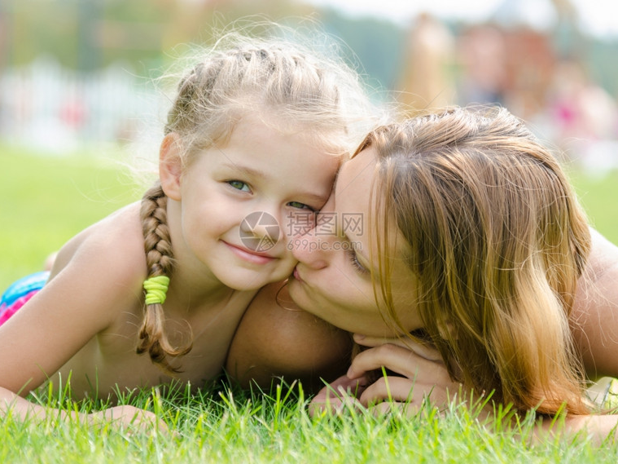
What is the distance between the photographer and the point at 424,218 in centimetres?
200

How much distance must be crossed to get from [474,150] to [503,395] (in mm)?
611

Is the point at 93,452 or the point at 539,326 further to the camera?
the point at 539,326

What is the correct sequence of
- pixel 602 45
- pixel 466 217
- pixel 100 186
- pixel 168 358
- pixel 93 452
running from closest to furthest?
pixel 93 452
pixel 466 217
pixel 168 358
pixel 100 186
pixel 602 45

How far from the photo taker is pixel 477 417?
2.06m

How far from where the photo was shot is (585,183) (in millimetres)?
13670

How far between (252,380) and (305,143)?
76cm

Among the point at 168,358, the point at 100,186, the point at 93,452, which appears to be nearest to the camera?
the point at 93,452

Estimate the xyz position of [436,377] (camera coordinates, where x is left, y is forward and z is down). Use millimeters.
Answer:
(-330, 2169, 376)

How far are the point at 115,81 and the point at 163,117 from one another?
24.4 meters

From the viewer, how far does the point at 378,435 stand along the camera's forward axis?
1.84m

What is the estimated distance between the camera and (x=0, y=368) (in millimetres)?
2134

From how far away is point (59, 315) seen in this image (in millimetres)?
2165

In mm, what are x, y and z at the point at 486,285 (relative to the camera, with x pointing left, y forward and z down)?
(-430, 2037, 130)

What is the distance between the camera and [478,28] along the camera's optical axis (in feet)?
71.3

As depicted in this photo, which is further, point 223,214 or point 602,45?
point 602,45

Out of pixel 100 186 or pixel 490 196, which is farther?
pixel 100 186

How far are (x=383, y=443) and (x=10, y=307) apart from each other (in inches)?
65.4

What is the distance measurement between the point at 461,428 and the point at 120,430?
0.76 metres

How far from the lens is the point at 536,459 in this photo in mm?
1730

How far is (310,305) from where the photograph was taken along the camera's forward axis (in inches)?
88.4

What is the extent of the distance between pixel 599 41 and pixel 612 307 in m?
41.5

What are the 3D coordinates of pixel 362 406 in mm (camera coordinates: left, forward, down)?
(-134, 2095, 435)
